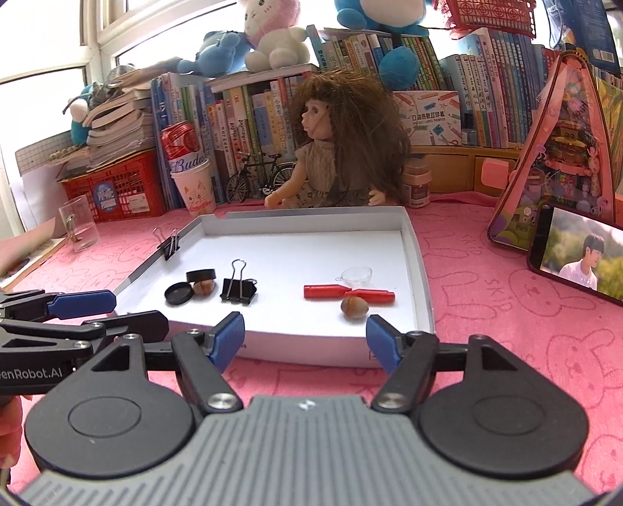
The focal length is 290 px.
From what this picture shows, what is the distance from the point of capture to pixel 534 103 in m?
0.374

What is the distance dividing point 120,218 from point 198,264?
42.9 cm

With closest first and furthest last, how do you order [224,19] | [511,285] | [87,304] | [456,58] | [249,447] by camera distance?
1. [249,447]
2. [87,304]
3. [511,285]
4. [456,58]
5. [224,19]

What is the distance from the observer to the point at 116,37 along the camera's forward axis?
600 mm

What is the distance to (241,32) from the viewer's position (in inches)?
19.94

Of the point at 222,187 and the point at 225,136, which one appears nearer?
the point at 225,136

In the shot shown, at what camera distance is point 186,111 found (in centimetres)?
51.6

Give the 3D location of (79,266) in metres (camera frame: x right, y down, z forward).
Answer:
(-0.415, 0.034, 0.407)

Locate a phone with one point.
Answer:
[579,252]

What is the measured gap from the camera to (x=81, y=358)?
0.092m

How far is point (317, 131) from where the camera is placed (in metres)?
0.398

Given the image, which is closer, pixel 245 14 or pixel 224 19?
pixel 245 14

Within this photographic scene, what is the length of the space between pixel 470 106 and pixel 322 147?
27.8 cm

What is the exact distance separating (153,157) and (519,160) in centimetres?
66.8

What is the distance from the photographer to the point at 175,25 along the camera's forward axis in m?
0.591

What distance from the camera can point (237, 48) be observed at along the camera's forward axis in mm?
505

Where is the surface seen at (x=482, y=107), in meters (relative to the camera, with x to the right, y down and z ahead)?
(0.304, -0.244, 0.395)

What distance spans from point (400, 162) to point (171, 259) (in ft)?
1.123

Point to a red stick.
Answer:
(348, 292)

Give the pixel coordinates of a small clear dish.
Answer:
[355, 274]
